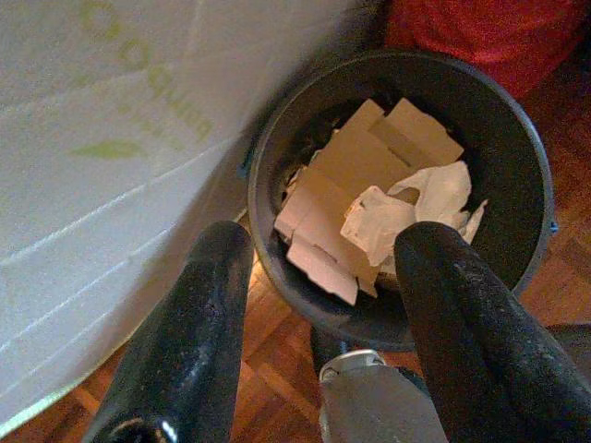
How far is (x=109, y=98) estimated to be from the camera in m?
0.20

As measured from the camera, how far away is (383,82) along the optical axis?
1.406 feet

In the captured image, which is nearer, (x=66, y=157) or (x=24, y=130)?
(x=24, y=130)

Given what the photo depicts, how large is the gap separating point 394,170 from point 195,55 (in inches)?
12.51

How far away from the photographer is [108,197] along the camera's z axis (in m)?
0.27

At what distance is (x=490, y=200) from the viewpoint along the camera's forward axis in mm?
435

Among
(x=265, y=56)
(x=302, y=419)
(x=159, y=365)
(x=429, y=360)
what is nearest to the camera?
(x=159, y=365)

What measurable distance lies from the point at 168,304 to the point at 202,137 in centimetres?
26.9

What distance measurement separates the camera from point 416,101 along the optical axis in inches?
17.35

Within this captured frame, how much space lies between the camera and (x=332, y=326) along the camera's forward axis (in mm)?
368

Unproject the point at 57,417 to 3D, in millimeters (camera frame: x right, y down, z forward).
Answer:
(-402, 325, 632)

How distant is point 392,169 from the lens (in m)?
0.48

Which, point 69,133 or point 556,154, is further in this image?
point 556,154

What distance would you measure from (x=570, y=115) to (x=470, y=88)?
36.0 centimetres

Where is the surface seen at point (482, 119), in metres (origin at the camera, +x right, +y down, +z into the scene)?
(0.205, -0.116, 0.410)

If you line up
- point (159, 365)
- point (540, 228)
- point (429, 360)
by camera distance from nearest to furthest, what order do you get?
point (159, 365)
point (429, 360)
point (540, 228)

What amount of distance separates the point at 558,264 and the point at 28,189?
2.354ft

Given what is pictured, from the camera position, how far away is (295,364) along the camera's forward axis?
616 millimetres

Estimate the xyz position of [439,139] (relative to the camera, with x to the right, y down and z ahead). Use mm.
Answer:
(173, -103, 453)

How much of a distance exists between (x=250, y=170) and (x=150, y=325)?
1.025 feet

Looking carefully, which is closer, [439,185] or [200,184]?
[200,184]

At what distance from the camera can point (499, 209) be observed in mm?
420

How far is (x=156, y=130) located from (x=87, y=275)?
167 millimetres
